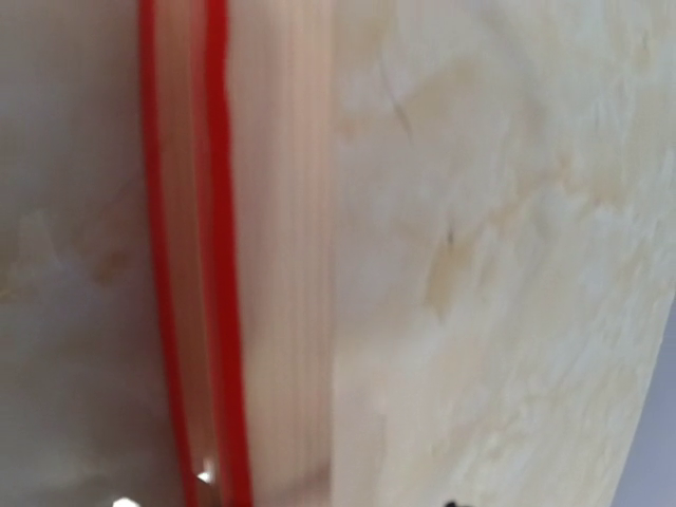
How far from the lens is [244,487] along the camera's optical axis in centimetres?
10.7

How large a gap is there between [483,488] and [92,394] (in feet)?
0.452

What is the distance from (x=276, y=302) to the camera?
0.101 metres

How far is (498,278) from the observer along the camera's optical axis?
0.143 m

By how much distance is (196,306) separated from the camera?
0.297ft

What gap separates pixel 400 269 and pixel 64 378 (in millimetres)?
72

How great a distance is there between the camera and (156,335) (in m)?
0.088

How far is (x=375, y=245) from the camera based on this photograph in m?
0.113

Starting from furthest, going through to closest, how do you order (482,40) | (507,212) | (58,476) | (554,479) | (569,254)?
(554,479) > (569,254) > (507,212) > (482,40) > (58,476)

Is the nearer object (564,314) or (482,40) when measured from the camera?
(482,40)

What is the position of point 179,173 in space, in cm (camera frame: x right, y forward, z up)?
(-2.4, 8.3, 1.3)

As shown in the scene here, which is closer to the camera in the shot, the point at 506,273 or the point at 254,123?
the point at 254,123

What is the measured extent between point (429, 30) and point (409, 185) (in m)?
0.033

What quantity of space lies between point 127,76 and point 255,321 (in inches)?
1.91

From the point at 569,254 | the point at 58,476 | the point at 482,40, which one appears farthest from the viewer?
the point at 569,254

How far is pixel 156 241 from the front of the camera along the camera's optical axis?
0.275 ft

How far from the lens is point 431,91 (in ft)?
0.367

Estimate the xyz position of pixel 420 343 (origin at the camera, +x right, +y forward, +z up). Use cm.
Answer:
(2.1, 12.9, -2.2)

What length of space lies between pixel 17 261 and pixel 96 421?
3.1cm

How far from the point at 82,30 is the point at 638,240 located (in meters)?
0.202

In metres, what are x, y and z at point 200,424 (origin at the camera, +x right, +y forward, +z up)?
(-0.025, 0.097, -0.032)

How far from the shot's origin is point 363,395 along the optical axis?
0.123 m

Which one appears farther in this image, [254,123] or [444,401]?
[444,401]
